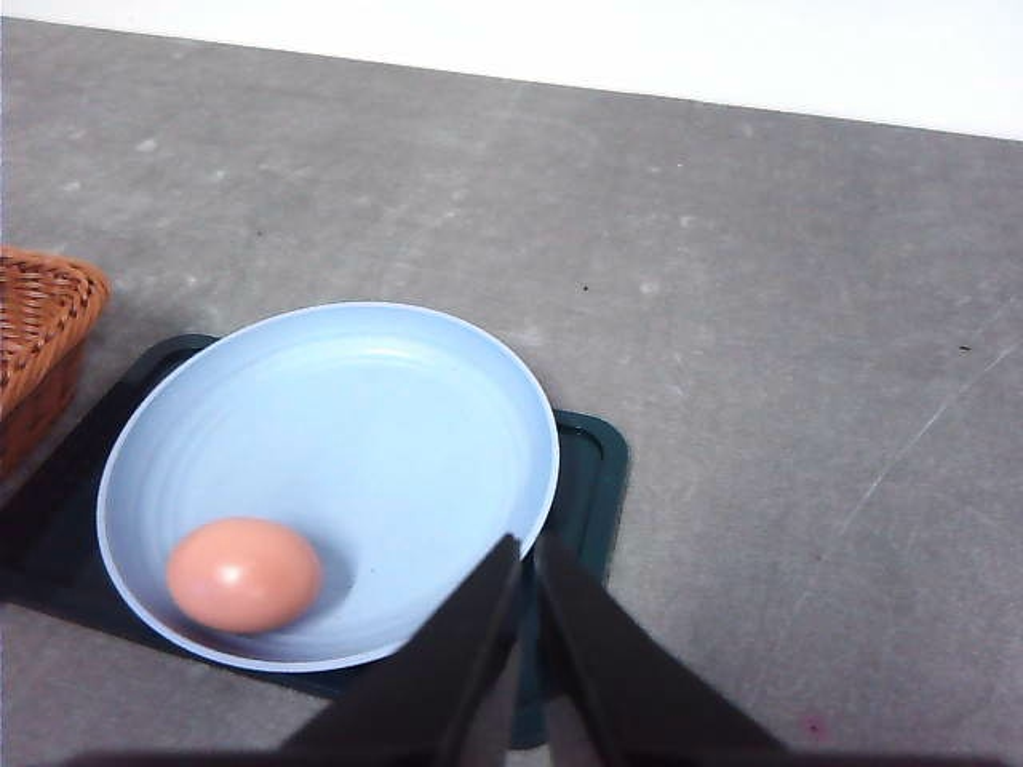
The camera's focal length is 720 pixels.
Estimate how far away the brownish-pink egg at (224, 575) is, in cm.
26.8
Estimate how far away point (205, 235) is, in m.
0.497
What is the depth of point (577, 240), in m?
0.505
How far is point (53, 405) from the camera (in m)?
0.365
